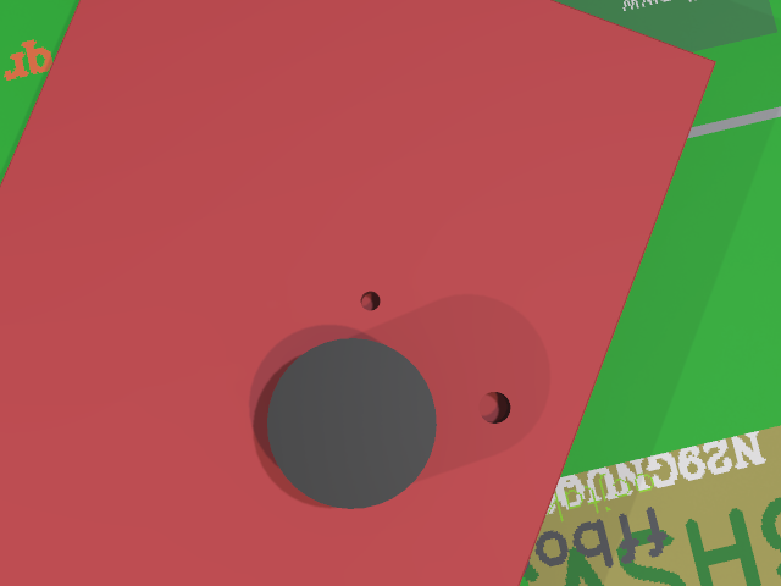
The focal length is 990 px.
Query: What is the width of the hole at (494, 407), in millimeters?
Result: 8
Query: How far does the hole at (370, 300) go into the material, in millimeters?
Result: 8
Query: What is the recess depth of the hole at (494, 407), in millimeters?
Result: 9
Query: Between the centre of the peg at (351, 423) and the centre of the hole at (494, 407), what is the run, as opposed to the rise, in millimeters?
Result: 37
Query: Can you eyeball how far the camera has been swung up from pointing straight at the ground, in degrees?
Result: 5
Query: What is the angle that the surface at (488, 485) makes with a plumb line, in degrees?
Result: 90
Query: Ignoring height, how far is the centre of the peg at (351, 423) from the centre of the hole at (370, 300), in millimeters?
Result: 32
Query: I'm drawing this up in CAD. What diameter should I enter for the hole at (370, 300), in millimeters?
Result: 5
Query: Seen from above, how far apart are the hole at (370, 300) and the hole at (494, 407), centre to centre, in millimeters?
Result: 43
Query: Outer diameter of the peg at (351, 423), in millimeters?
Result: 41
